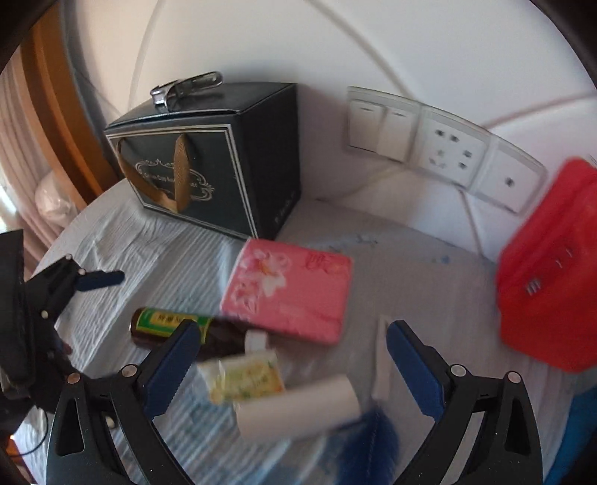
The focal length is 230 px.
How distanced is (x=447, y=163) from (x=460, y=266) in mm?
144

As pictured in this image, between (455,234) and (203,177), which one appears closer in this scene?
(203,177)

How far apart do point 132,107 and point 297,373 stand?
0.550m

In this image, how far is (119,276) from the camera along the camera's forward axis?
0.177 meters

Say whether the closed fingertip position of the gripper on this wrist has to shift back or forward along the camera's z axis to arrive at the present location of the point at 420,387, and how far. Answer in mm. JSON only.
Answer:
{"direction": "back", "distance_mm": 59}

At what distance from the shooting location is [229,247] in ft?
0.963

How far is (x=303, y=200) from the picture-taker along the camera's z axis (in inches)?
13.32

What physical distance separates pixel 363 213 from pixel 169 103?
0.941 ft

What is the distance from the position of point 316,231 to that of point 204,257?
15.2 centimetres

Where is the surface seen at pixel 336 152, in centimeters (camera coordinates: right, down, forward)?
(5.2, -12.5, 26.3)

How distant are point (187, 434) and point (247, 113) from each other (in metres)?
0.308

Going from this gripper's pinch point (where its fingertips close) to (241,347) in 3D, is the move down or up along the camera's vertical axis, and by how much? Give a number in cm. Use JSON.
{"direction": "down", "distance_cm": 4.5}

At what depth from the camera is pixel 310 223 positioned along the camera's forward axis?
1.025ft

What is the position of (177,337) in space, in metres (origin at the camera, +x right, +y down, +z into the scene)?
(-0.051, 0.036, 0.088)

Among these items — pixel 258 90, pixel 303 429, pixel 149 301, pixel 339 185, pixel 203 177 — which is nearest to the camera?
pixel 303 429

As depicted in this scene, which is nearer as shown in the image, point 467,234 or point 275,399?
point 275,399

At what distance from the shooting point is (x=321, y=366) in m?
0.205

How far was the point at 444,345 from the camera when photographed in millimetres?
203

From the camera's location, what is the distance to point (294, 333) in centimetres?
19.0

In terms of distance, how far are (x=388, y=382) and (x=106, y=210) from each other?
0.581 m

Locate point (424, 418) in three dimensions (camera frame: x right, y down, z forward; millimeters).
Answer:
(131, 166, 160)

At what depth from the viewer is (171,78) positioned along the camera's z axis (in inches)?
9.56

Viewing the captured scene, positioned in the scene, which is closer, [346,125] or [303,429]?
[303,429]

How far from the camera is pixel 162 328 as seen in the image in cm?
18.5

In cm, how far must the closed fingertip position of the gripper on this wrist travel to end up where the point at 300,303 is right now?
6.8

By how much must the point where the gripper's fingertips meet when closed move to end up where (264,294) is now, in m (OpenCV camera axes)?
(-0.028, -0.001, 0.075)

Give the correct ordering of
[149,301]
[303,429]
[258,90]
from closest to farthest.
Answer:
[303,429] < [258,90] < [149,301]
